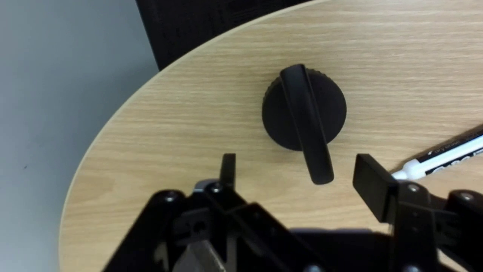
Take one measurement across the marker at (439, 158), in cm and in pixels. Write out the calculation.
Physical span: about 1.7 cm
Edges: (435, 149), (444, 168)
Span in pixels = sqrt((444 - 435)^2 + (168 - 149)^2) = 21 px
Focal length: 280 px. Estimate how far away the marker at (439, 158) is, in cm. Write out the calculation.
Depth = focal length * physical span / span in pixels = 280 * 1.7 / 21 = 22.7 cm
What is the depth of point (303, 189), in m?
0.28
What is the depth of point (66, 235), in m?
0.33
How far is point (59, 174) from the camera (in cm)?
43.1
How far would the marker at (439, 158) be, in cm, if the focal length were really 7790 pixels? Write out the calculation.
Depth = focal length * physical span / span in pixels = 7790 * 1.7 / 21 = 630.6 cm
